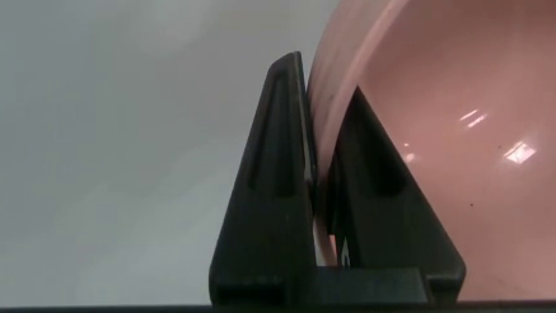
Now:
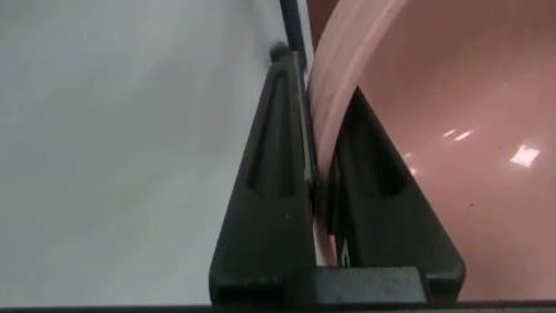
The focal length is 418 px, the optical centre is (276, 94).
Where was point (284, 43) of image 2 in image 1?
out of view
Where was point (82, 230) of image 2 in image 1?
[171, 132]
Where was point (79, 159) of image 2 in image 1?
[189, 52]
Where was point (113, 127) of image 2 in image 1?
[227, 25]
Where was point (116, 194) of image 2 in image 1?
[209, 101]
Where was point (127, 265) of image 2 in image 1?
[198, 180]
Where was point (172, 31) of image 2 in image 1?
out of view
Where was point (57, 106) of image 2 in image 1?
out of view
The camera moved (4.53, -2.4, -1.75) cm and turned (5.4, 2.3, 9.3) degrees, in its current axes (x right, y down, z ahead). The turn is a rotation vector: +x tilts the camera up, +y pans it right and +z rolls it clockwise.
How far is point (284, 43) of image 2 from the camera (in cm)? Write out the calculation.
Same point in image 1: out of view, so can't triangulate
Depth by eye ≈ 27.8 cm
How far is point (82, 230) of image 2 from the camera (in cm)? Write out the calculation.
Same point in image 1: (171, 132)
Lens distortion: small
With the camera's turn undone = (171, 132) rotated by (-5.4, -2.3, -9.3) degrees = (162, 191)
Parallax in x = 162 - 82 = 80 px
Pixels from centre = 162 - 276 = -114 px
Depth = (focal length · move right - pixels from centre · move ahead) / parallax = (418 · 4.53 - (-114) · (-1.75)) / 80 = (1893.54 - 199.5) / 80 = 1694.04 / 80 = 21.2 cm
